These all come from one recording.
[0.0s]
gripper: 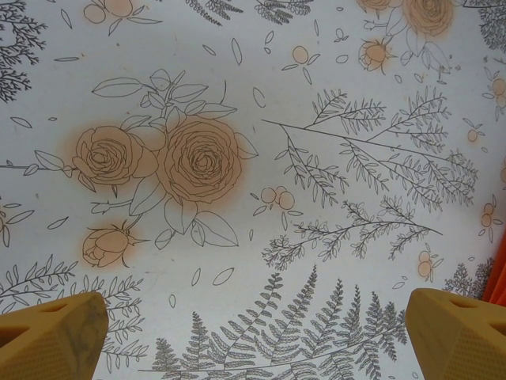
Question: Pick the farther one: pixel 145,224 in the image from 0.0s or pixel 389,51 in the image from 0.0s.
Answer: Pixel 389,51 in the image from 0.0s.

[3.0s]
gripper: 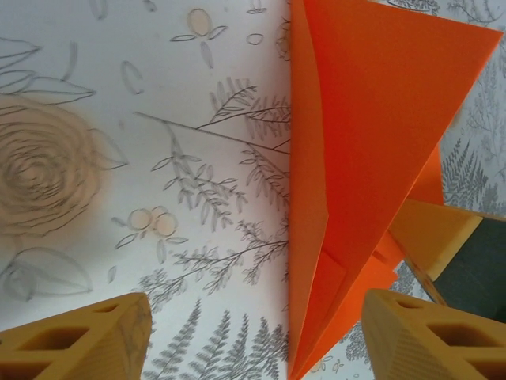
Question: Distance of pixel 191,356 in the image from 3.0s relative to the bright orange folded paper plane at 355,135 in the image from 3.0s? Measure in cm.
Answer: 12.0 cm.

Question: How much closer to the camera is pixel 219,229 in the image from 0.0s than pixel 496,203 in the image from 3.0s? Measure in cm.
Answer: 22.0 cm.

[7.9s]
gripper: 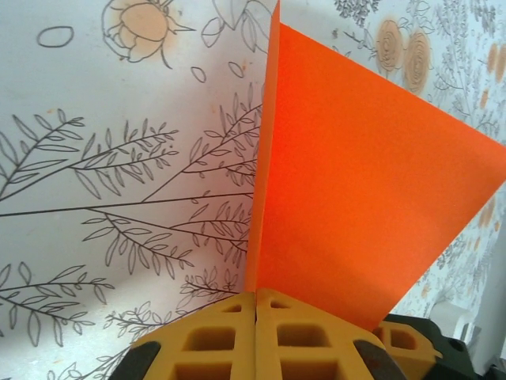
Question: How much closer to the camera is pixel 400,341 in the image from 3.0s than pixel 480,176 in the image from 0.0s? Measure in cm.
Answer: 13.7 cm.

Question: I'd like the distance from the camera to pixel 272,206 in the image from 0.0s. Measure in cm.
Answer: 16.2 cm.

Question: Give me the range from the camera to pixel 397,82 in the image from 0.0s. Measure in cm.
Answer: 18.5 cm.

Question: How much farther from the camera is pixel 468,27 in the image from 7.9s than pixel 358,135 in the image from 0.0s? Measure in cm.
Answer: 7.1 cm.

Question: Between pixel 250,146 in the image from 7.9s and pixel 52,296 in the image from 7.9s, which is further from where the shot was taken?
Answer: Pixel 250,146 in the image from 7.9s.

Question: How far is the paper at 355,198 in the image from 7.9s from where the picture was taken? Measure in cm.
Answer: 10.2 cm.

